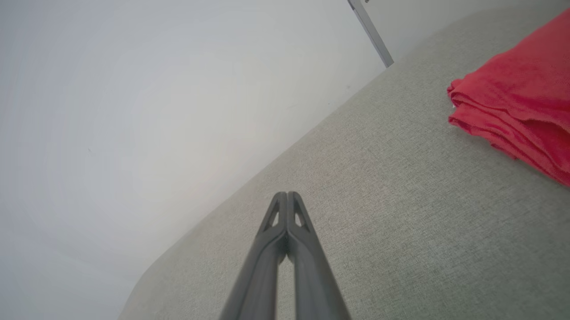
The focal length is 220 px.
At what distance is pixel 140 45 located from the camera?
358 mm

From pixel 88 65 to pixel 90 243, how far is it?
0.429 m

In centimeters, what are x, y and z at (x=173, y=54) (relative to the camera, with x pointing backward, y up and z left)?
(-37.4, 18.1, 19.1)

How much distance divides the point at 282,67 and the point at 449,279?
0.391 metres

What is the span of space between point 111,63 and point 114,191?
0.266m

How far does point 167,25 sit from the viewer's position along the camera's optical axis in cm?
35.3

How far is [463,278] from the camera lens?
0.138 metres

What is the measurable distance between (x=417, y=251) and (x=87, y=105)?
536 mm

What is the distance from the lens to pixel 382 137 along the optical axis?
0.269 m

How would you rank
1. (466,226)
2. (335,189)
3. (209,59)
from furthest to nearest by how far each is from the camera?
(209,59) > (335,189) > (466,226)

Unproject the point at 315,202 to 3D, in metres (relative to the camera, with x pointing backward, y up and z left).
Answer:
(-0.273, -0.053, -0.039)

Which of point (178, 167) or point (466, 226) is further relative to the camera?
point (178, 167)

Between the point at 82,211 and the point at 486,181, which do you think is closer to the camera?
the point at 486,181

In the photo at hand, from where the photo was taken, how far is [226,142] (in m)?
0.462

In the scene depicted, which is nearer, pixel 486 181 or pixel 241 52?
pixel 486 181

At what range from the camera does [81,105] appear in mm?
384

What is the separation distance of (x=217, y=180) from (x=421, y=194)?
16.14 inches

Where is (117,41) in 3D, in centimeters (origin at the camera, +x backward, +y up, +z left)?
(-35.0, 19.6, 27.5)

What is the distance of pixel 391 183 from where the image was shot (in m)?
0.218

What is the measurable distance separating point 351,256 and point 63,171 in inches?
22.27

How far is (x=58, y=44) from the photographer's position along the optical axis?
1.106 ft

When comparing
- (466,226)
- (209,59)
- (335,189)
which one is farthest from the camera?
(209,59)

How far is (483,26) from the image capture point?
0.926 feet
